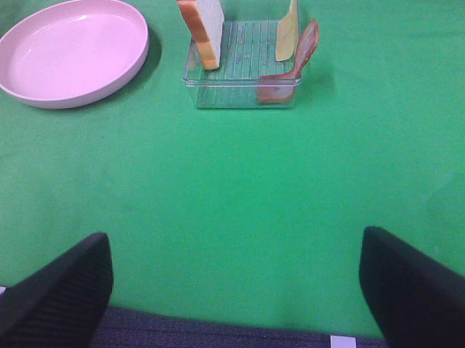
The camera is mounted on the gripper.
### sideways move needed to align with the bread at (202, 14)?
27 millimeters left, more or less.

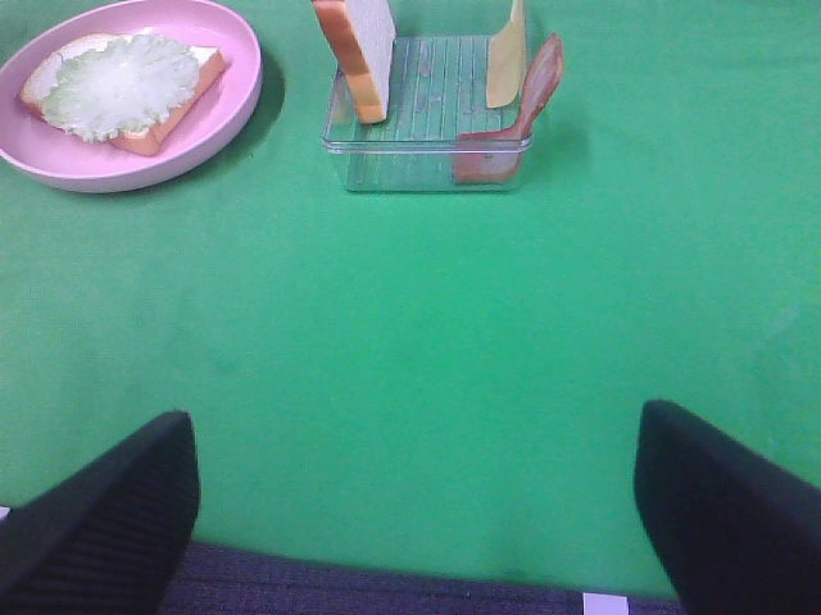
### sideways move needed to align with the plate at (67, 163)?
239 millimeters left, more or less.

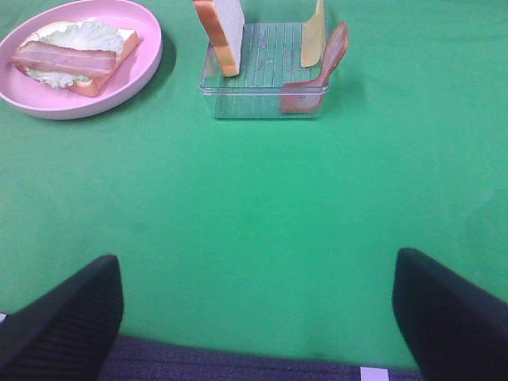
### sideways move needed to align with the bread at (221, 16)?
27 millimeters left, more or less.

